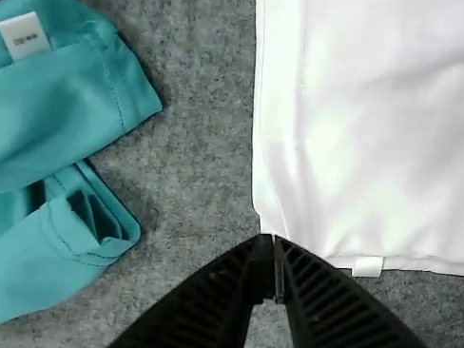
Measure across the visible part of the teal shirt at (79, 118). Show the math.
Real size ≈ 13.1 cm
Edge pixels: (79, 2), (79, 290)
Apparent size = 290 - 2 = 288 px
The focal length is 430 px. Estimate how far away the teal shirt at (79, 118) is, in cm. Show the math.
Depth = focal length · real size / apparent size = 430 · 13.1 / 288 = 19.6 cm
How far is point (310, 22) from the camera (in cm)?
19.6
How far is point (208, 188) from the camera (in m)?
0.217
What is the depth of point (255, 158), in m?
0.213
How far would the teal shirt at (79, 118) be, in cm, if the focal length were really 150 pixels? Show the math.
Depth = focal length · real size / apparent size = 150 · 13.1 / 288 = 6.8 cm
